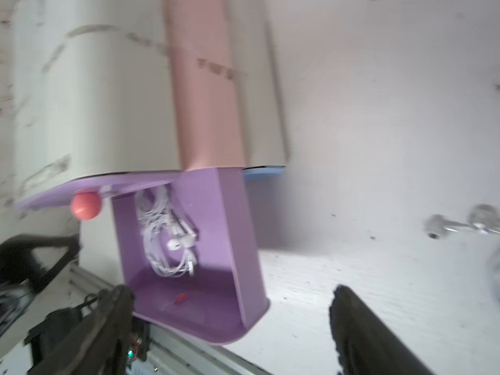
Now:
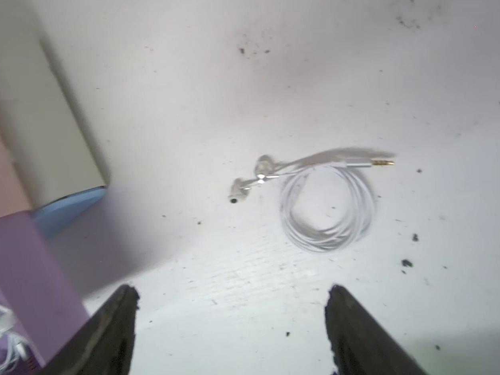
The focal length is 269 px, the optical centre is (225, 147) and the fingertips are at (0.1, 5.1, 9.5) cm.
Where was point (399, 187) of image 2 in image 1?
out of view
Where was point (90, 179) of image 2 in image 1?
[278, 157]
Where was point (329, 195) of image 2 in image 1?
out of view
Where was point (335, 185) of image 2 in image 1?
out of view
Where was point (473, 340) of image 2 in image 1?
out of view
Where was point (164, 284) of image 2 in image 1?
[310, 274]
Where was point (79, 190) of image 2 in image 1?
[272, 164]
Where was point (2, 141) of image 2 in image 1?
[238, 106]
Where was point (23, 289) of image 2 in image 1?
[233, 228]
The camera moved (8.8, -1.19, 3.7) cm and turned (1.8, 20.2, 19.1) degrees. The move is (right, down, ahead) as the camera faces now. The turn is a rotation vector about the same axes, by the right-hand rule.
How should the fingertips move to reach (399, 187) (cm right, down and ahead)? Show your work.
Same point in image 1: out of view, so can't triangulate
Depth ≈ 18.6 cm
Right of the camera ≈ 12.0 cm
Down from the camera ≈ 2.6 cm
From the fingertips = (right, down, depth) - fingertips = (12.0, 2.6, 18.6) - (0.1, 5.1, 9.5) = (11.9, -2.5, 9.1) cm
Between the fingers? no
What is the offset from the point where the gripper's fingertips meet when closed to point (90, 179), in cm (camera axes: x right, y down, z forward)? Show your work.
Same point in image 1: (278, 157)
Lens distortion: small
Corrected for the turn = (278, 157) rotated by (-1.8, -20.2, -19.1) degrees = (186, 163)
Disparity in x = 186 - 90 = 96 px
Pixels from centre = 186 - 225 = -39 px
Depth = (focal length × move right - pixels from centre × move ahead) / disparity = (269 × 8.8 - (-39) × 3.7) / 96 = (2367.2 - (-144.3)) / 96 = 2511.5 / 96 = 26.2 cm
Right of the camera ≈ -13.3 cm
Down from the camera ≈ 2.9 cm
From the fingertips = (right, down, depth) - fingertips = (-13.3, 2.9, 26.2) - (0.1, 5.1, 9.5) = (-13.4, -2.2, 16.7) cm
Between the fingers? no
